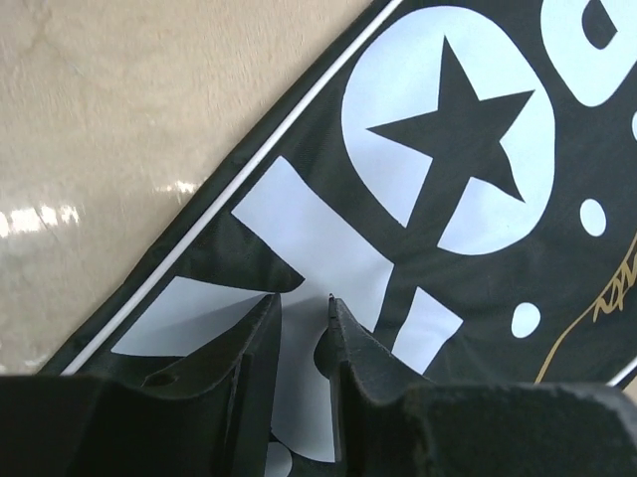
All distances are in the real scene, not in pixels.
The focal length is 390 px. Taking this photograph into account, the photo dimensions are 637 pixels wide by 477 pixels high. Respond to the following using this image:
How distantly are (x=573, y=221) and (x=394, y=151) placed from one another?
4.00 inches

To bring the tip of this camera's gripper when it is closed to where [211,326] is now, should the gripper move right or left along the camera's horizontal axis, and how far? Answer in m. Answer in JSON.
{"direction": "left", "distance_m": 0.033}

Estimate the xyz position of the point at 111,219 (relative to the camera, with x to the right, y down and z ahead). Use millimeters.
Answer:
(-73, -8, 132)

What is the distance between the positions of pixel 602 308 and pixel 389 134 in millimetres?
145

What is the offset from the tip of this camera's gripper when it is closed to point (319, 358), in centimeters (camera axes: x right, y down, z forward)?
(0.6, 2.1, 0.3)

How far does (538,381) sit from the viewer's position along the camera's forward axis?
18.4 centimetres

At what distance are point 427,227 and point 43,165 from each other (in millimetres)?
141

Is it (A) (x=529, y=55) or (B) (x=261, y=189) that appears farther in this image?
(A) (x=529, y=55)

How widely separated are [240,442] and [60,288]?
0.088 meters

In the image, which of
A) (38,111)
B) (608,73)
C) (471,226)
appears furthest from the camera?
(608,73)

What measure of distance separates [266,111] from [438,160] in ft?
0.240

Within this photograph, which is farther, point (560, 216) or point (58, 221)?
point (560, 216)

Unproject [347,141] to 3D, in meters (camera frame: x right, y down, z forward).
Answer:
(0.009, -0.039, 0.150)

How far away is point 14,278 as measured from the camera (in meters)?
0.123

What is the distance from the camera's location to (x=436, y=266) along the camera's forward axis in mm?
164

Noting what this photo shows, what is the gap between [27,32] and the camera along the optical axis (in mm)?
121

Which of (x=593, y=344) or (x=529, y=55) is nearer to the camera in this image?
(x=529, y=55)

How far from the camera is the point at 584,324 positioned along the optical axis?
0.629 ft

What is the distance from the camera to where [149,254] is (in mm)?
135

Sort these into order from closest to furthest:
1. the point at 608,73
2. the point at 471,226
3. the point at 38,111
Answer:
the point at 38,111 → the point at 471,226 → the point at 608,73

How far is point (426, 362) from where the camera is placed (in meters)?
0.163

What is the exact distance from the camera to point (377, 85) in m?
0.153

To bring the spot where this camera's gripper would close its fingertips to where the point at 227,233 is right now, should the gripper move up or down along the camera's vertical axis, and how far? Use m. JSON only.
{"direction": "up", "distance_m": 0.028}

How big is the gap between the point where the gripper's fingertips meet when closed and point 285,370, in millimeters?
25

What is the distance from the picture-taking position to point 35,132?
0.123m

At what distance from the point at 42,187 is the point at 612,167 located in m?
0.248

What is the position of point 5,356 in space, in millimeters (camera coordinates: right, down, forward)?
(-102, 37, 123)
